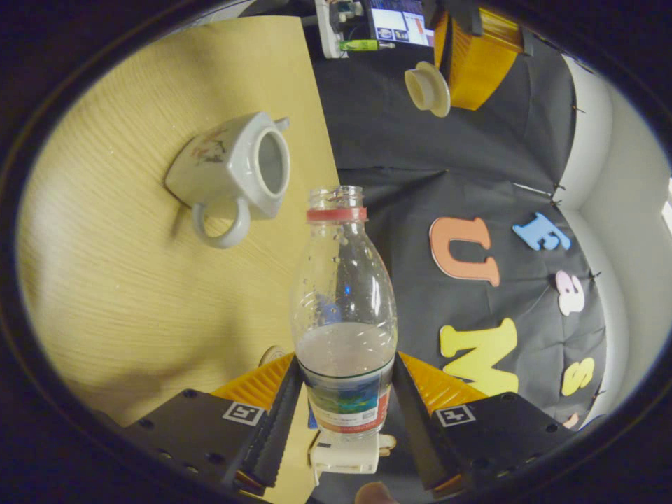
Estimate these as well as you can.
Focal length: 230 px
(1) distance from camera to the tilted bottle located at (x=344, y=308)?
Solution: That's 3.9 in.
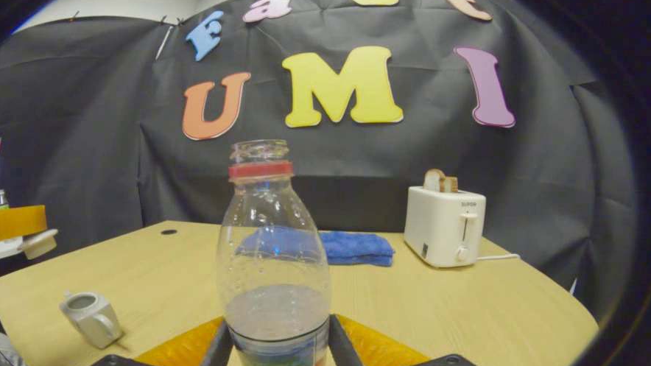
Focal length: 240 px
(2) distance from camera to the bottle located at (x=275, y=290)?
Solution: That's 3.7 in.
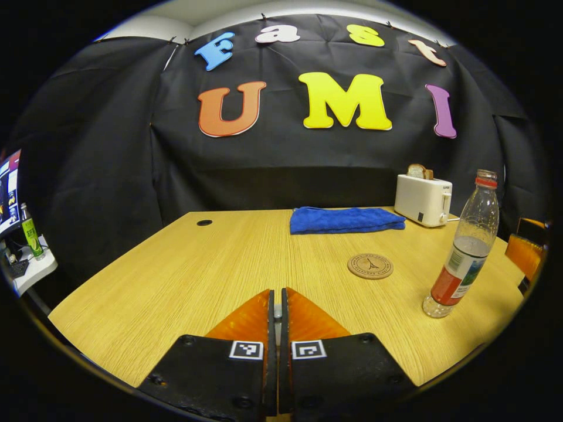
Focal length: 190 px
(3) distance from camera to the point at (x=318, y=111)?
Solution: That's 21.8 in.
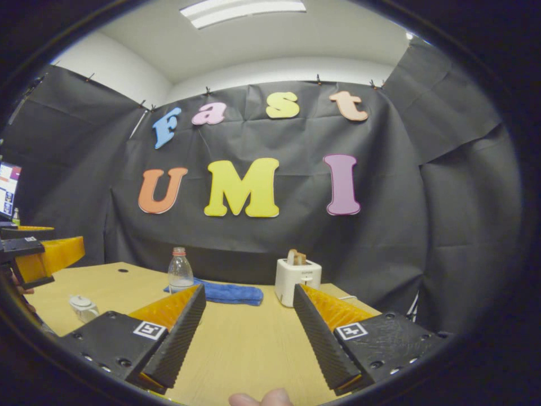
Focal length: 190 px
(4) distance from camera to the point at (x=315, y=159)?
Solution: That's 33.5 in.
